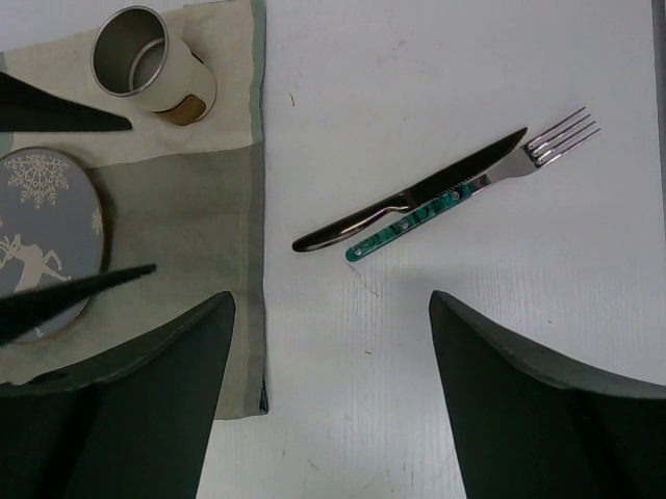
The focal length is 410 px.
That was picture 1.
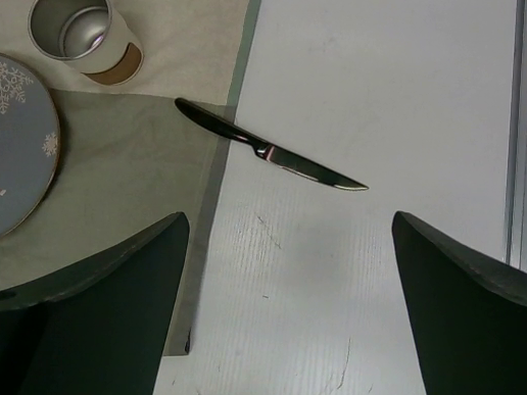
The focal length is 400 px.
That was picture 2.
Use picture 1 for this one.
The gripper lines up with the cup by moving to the left.
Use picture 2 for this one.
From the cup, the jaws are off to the right as seen in the photo.
